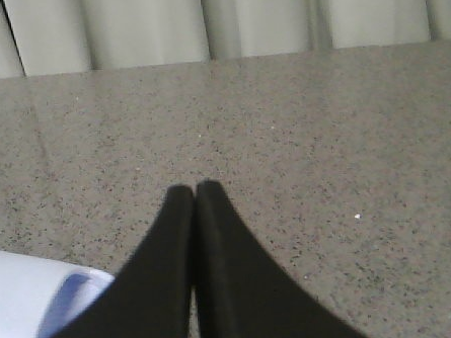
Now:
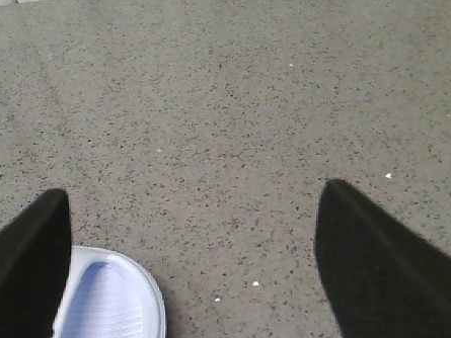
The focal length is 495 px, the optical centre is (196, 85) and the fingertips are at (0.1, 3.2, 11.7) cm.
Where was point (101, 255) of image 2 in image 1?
[83, 269]
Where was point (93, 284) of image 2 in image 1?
[75, 297]
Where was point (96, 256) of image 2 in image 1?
[77, 269]
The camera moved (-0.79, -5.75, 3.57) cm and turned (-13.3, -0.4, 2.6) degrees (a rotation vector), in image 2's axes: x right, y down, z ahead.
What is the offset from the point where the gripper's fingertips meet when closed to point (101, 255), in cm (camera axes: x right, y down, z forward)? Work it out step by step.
Match in image 1: (83, 269)
Lens distortion: small
With the camera's turn undone = (83, 269) rotated by (13.3, 0.4, -2.6) degrees = (98, 151)
Shift in y = 151 - 255 = -104 px
Pixels from centre = 151 - 85 = 66 px
Depth = (focal length × move down - pixels from centre × move ahead) / shift = (495 × (-5.75) - 66 × 3.57) / (-104) = (-2846.25 - 235.62) / (-104) = -3081.87 / (-104) = 29.6 cm
Right of the camera = (x - centre x) × depth / focal length = (101 - 196) × 29.6 / 495 = -5.7 cm
Down from the camera = (y - centre y) × depth / focal length = (255 - 85) × 29.6 / 495 = 10.2 cm
Offset = (right, down, depth) - fingertips = (-5.7, 10.2, 29.6) - (0.1, 3.2, 11.7) = (-5.8, 7.0, 17.9) cm
Between the fingers? no
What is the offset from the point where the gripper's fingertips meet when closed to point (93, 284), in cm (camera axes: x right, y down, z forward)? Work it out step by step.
Match in image 1: (75, 297)
Lens distortion: small
With the camera's turn undone = (75, 297) rotated by (13.3, 0.4, -2.6) degrees = (93, 176)
Shift in y = 176 - 284 = -108 px
Pixels from centre = 176 - 85 = 91 px
Depth = (focal length × move down - pixels from centre × move ahead) / shift = (495 × (-5.75) - 91 × 3.57) / (-108) = (-2846.25 - 324.87) / (-108) = -3171.12 / (-108) = 29.4 cm
Right of the camera = (x - centre x) × depth / focal length = (93 - 196) × 29.4 / 495 = -6.1 cm
Down from the camera = (y - centre y) × depth / focal length = (284 - 85) × 29.4 / 495 = 11.8 cm
Offset = (right, down, depth) - fingertips = (-6.1, 11.8, 29.4) - (0.1, 3.2, 11.7) = (-6.2, 8.6, 17.7) cm
Between the fingers? no
